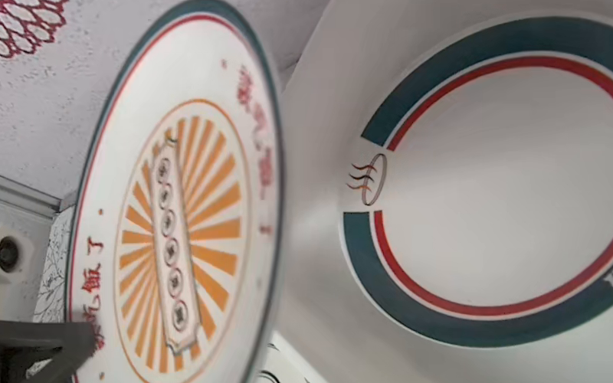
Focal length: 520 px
1. Report the depth value at the spot at pixel [124, 12]. (in millimeters) Digits only.
465
2. Who is nearer to the camera, the spot at pixel [172, 77] or the spot at pixel [457, 368]?
spot at pixel [172, 77]
3. Which object has the greater depth, the spot at pixel [406, 377] or the spot at pixel [12, 173]?
spot at pixel [12, 173]
4. How far would I have to move to get from the spot at pixel [406, 377] to the spot at pixel [25, 188] in a straight line? (in millimeters) Digits only.
707
5. What's the length of the vector from the spot at pixel [172, 77] to the spot at pixel [457, 368]? (in millimeters) Digits only.
211
6. How far from the camera would you say the spot at pixel [25, 188] is? (in millimeters) Digits only.
779
